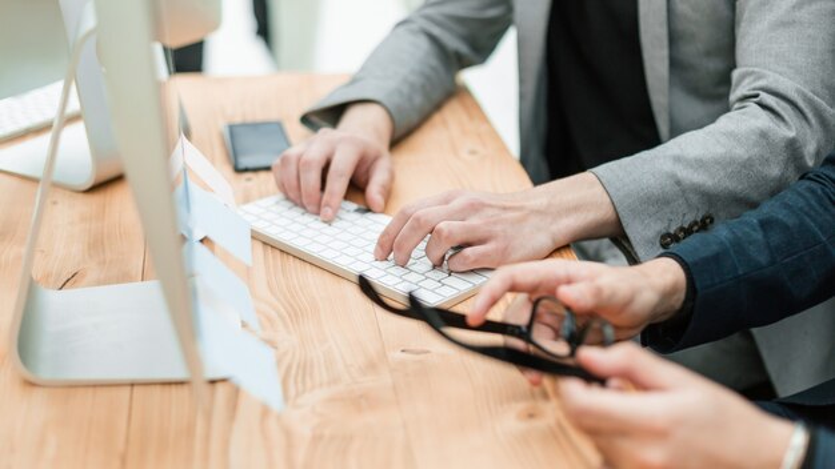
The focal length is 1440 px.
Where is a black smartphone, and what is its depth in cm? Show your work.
Pixel: (255, 144)
Endpoints: (227, 149), (287, 139)
Span in the image = sqrt((287 - 227)^2 + (149 - 139)^2) = 61 px
Actual span: about 6.0 cm
Distance = focal length * actual span / span in the image = 1440 * 6.0 / 61 = 141.6 cm
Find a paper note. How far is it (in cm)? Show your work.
Pixel: (240, 357)
Endpoints: (198, 303), (283, 408)
Span in the image = sqrt((283 - 198)^2 + (408 - 303)^2) = 135 px
Actual span: about 9.0 cm
Distance = focal length * actual span / span in the image = 1440 * 9.0 / 135 = 96.0 cm
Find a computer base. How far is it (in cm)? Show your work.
Pixel: (100, 337)
Endpoints: (12, 332), (226, 377)
Span in the image = sqrt((226 - 12)^2 + (377 - 332)^2) = 219 px
Actual span: about 15.9 cm
Distance = focal length * actual span / span in the image = 1440 * 15.9 / 219 = 104.5 cm
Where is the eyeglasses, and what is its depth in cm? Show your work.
Pixel: (535, 333)
Endpoints: (364, 293), (610, 344)
Span in the image = sqrt((610 - 364)^2 + (344 - 293)^2) = 251 px
Actual span: about 17.4 cm
Distance = focal length * actual span / span in the image = 1440 * 17.4 / 251 = 99.8 cm
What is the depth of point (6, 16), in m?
1.297
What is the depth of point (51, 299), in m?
1.103
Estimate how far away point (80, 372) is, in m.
1.018
